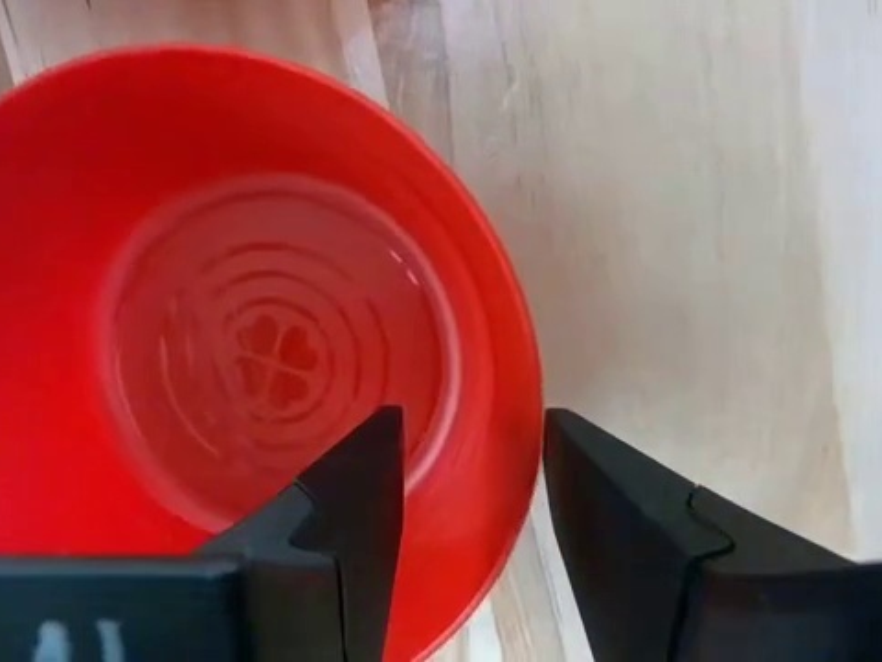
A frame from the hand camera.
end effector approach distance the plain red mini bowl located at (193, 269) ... 5 cm
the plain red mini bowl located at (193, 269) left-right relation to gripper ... left
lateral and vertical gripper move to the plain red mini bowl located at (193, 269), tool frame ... 7 cm to the left, 2 cm up
